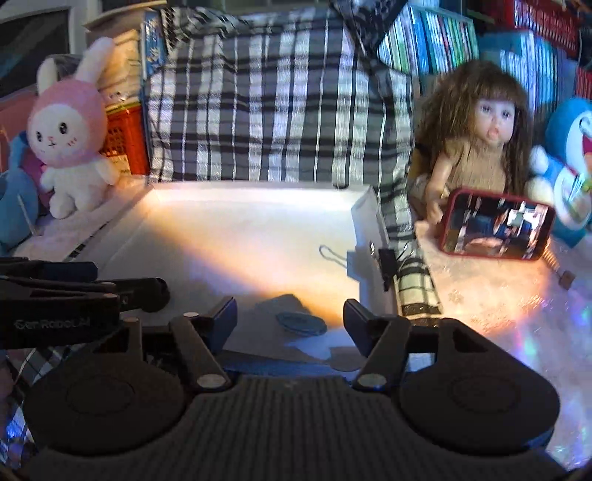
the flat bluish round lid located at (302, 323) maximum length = 0.04 meters
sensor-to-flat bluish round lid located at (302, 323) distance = 0.20 meters
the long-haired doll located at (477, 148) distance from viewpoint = 0.28 meters
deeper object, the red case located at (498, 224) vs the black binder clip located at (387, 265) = the red case
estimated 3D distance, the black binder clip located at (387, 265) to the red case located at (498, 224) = 0.16 meters
